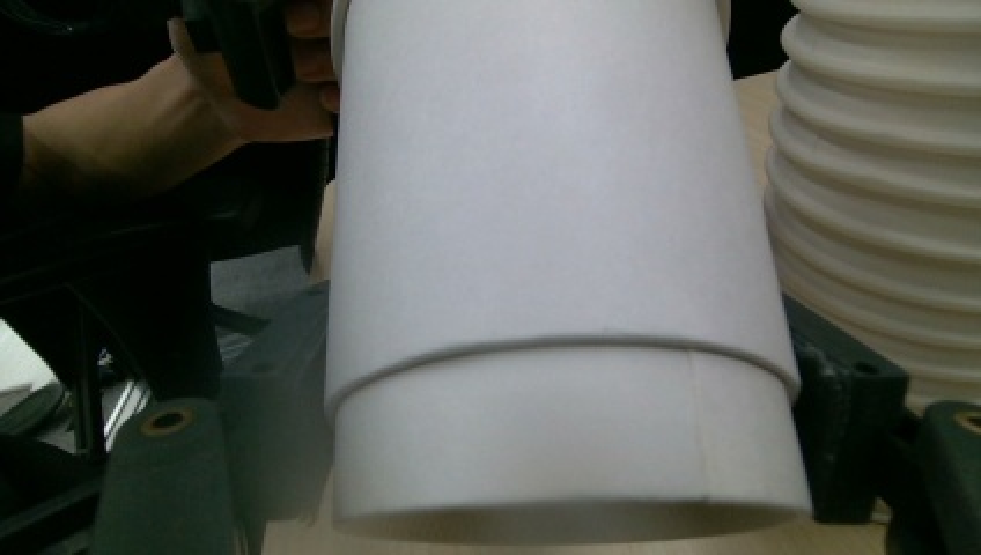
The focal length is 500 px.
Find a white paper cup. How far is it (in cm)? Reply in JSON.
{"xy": [556, 287], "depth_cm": 5.5}
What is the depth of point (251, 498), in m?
0.065
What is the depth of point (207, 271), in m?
0.422
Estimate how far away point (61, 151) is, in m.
0.337
